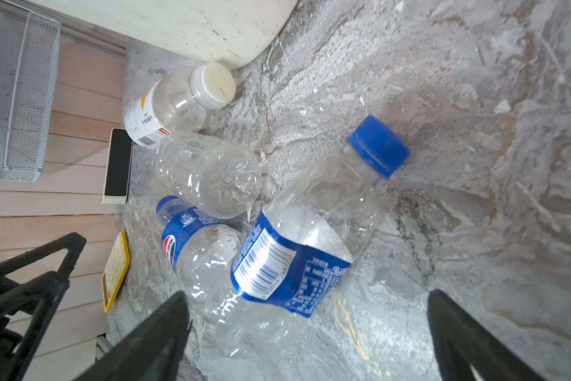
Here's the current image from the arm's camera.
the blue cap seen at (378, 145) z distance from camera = 5 inches.
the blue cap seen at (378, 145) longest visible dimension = 1 inch.
